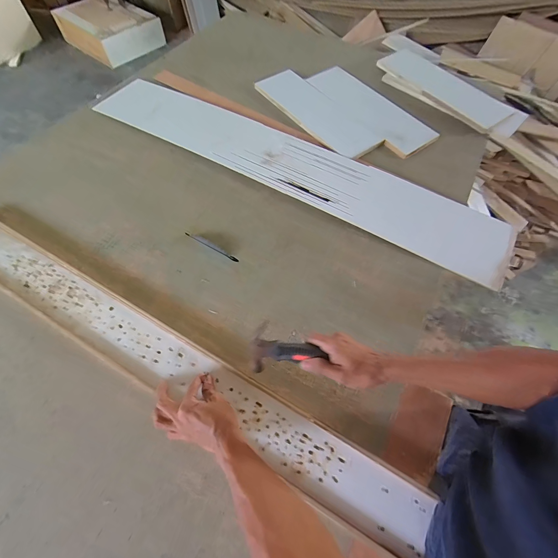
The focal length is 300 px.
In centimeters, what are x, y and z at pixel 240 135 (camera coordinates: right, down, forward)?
(-11.4, -42.7, 86.6)

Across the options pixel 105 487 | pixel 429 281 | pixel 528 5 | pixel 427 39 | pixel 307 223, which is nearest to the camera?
pixel 105 487

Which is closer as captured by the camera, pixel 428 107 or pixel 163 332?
pixel 163 332

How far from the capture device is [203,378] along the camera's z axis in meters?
0.552

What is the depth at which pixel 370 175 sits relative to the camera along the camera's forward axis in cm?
79.9

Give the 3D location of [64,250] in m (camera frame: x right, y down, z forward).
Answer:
(-0.492, -0.066, 0.690)

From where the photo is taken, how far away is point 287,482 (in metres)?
0.496

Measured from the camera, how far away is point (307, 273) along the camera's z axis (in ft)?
2.236

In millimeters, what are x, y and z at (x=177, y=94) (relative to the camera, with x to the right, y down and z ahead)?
(-341, -625, 984)

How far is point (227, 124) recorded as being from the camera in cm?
89.4

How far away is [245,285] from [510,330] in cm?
139.2

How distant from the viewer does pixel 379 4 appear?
6.297 ft

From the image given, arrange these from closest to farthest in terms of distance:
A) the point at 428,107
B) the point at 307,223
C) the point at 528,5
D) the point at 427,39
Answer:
1. the point at 307,223
2. the point at 428,107
3. the point at 528,5
4. the point at 427,39

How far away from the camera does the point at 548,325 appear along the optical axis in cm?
138.2

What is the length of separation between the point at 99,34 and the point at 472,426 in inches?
118.10

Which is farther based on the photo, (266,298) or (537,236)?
(537,236)

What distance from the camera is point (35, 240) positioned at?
69.6 centimetres

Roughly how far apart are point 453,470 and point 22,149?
124.7 cm

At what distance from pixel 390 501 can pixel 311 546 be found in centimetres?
25.0

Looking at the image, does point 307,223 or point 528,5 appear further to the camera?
point 528,5

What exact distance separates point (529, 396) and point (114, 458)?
63.6 cm

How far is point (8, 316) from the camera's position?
2.019 ft

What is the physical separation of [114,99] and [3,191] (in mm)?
438
